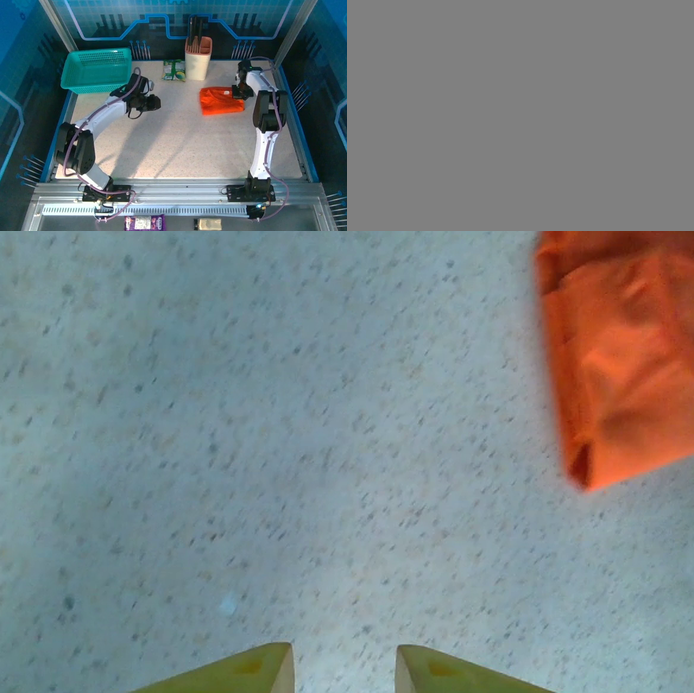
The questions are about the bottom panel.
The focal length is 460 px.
> I need to line up with the t-shirt at [629, 347]. How far sideways? Answer in cm. Format: JSON Count right as positive.
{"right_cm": 16.9}
> Tell me the along-axis distance from the gripper's tips to the t-shirt at [629, 347]. Answer in cm. Format: JSON
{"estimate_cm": 22.1}
